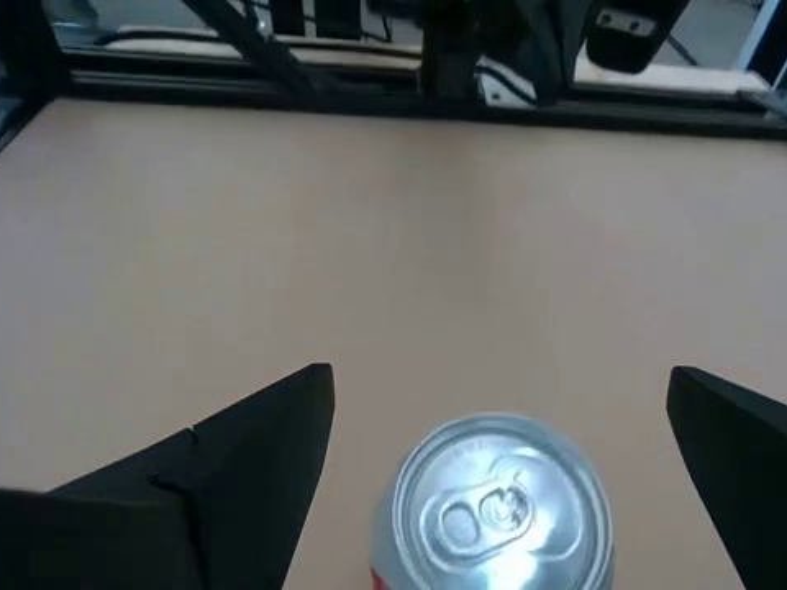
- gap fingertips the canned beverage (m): 0.034
